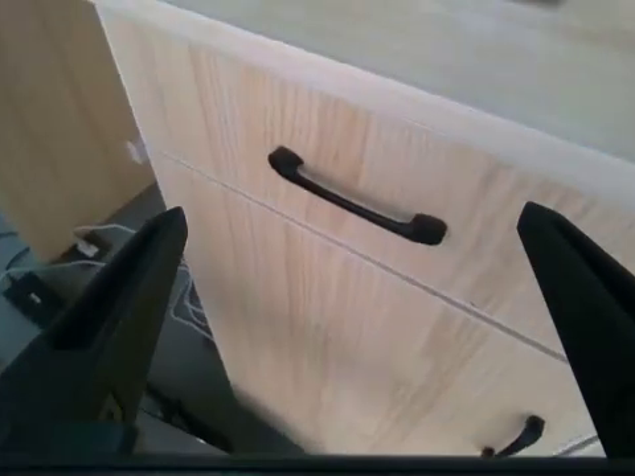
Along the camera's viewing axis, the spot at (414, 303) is 12.1 inches out.
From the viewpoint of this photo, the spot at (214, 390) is 43.8 inches away.
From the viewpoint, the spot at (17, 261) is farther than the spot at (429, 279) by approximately 43.1 inches.
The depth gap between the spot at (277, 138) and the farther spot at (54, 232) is 42.0 inches.
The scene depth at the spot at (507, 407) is 13.4 inches.
